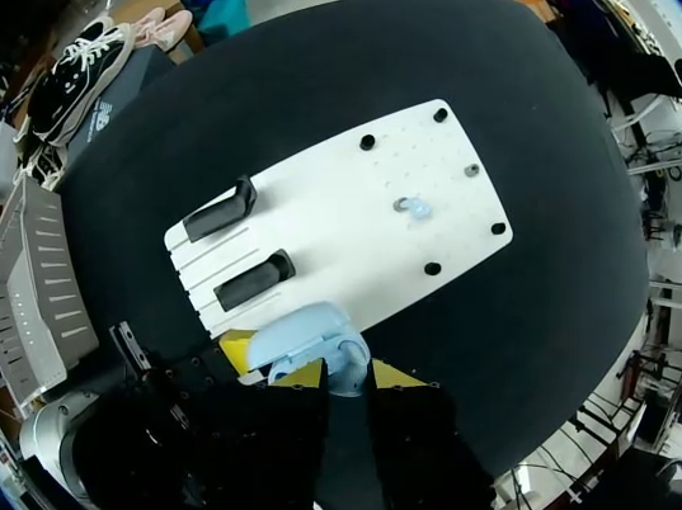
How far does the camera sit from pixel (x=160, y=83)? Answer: Approximately 209 mm.
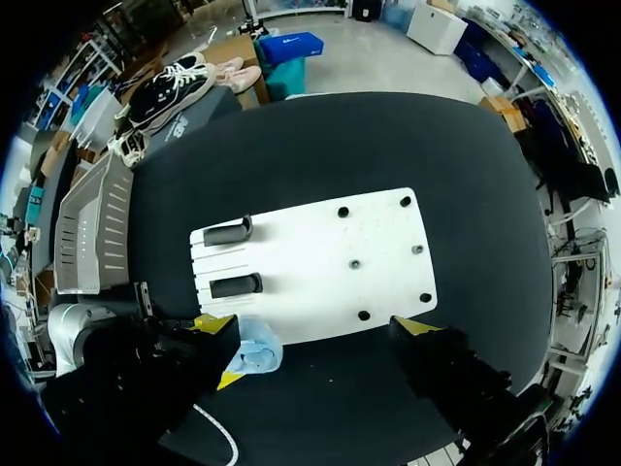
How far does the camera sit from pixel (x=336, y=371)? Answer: Approximately 222 mm.
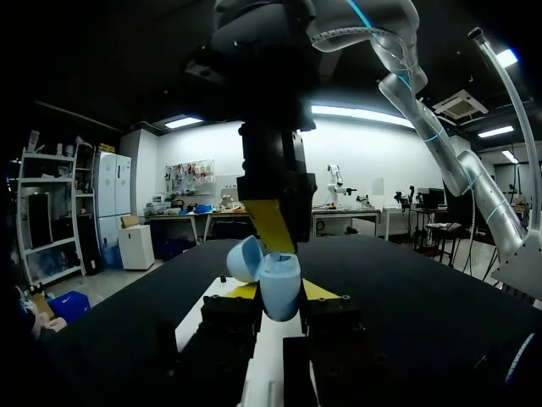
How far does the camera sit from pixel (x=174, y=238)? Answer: Approximately 2821 mm.
